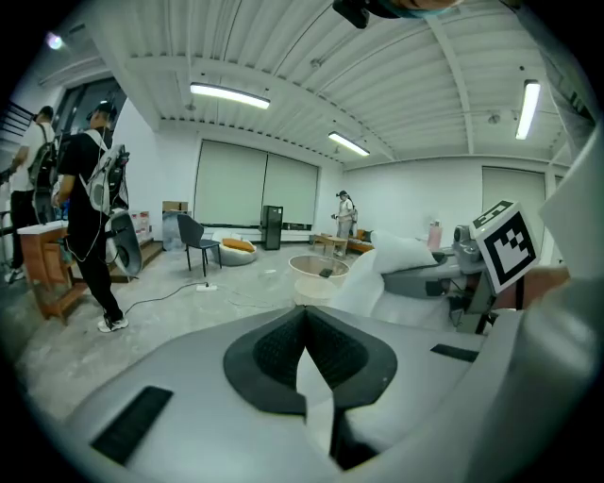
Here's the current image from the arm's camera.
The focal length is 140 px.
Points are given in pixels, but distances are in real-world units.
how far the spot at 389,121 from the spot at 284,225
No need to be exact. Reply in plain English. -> It comes to 3.8 m.
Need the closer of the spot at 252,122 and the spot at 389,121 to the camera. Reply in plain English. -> It looks like the spot at 389,121 is nearer.
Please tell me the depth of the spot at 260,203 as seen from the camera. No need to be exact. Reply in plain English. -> It's about 3.9 m away.
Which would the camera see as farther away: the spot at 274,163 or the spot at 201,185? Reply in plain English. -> It would be the spot at 274,163.
